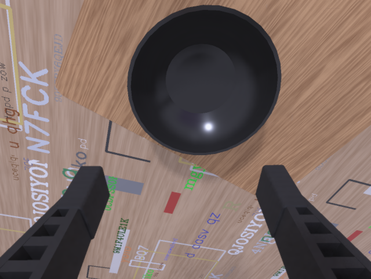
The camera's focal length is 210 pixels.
Q: Find which of pixel (320, 97) and pixel (18, 19) lies farther from the camera.
A: Pixel (320, 97).
Q: Looking at this photo, is the bowl at (204, 80) or pixel (265, 259) farther from where the picture was taken?
A: Pixel (265, 259).
Q: Work out how far pixel (12, 134) is from the camera's viewpoint. In centimetres, please.
A: ~24.4 centimetres.
Q: Between pixel (107, 134) and pixel (7, 225), which is at greater depth?
A: Pixel (7, 225).
Q: Tell me how far into the scene pixel (25, 159) sits, measured from the camera. In centimetres, please.
A: ~26.4 centimetres.
Q: Could you tell me how far apart pixel (7, 225) and the bowl at (204, 80) really are, in centimetres?
A: ~37.4 centimetres.
